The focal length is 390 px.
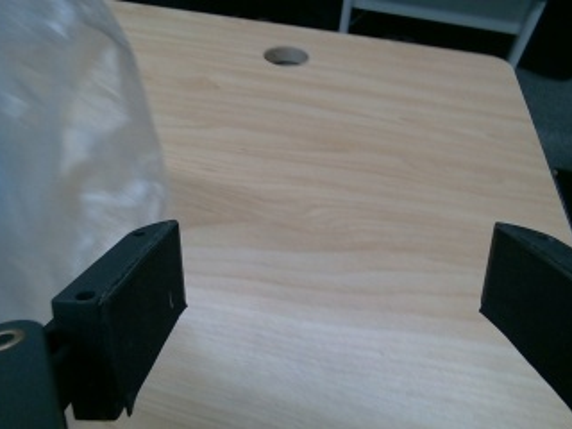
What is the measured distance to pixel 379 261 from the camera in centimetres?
23.8

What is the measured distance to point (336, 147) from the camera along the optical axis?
313mm

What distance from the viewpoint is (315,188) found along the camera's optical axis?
0.916ft

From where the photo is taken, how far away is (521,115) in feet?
1.184

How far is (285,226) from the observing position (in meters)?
0.254

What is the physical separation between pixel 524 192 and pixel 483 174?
0.105 feet

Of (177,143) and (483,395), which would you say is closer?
(483,395)

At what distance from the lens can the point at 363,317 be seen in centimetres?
21.2

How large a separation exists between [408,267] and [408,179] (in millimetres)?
82

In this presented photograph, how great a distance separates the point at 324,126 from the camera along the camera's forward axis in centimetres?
33.3

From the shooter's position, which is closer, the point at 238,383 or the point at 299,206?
the point at 238,383

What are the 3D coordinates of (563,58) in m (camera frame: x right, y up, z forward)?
(1.254, 0.706, 1.701)

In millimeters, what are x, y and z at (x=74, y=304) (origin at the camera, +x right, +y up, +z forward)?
(-34, -14, 62)

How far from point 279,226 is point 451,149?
0.552ft

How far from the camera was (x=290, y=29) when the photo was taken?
0.471m

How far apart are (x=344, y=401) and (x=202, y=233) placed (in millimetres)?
128
